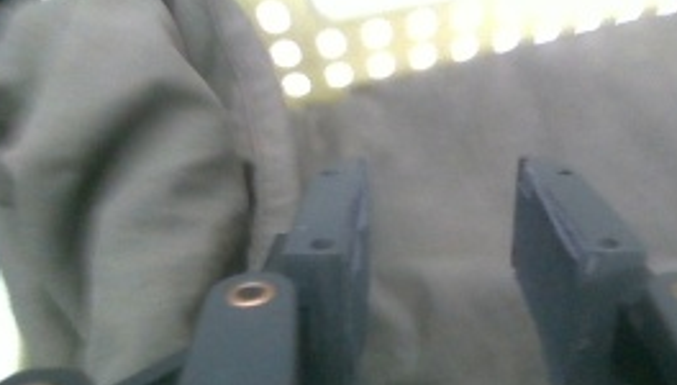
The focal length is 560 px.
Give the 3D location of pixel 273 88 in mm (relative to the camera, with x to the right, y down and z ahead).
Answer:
(-15, -24, 127)

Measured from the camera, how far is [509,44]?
186 mm

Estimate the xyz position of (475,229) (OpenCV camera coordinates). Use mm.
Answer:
(41, 11, 165)

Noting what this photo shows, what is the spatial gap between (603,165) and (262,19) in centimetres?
11.2

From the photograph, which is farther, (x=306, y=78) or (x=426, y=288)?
(x=306, y=78)

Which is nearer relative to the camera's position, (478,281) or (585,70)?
(478,281)

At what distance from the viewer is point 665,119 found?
16.2 cm

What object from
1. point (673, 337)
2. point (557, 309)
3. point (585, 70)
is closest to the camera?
point (673, 337)

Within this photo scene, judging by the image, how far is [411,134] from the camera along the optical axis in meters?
0.183

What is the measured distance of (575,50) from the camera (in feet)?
0.589

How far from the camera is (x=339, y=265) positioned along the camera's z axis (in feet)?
0.240

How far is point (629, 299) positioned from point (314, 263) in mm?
42

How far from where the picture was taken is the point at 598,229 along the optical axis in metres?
0.075

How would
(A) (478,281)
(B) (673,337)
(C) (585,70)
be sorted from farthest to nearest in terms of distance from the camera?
1. (C) (585,70)
2. (A) (478,281)
3. (B) (673,337)

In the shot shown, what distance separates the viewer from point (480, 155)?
0.175 m

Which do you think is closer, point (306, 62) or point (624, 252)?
point (624, 252)

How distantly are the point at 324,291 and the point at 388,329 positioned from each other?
0.287 ft

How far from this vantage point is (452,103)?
0.184 metres

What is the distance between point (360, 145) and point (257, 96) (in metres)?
0.065

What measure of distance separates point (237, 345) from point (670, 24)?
181 millimetres

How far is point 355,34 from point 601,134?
0.275 feet

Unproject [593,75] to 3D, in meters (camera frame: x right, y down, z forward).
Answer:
(0.084, -0.038, 0.174)

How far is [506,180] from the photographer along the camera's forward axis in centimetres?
17.0
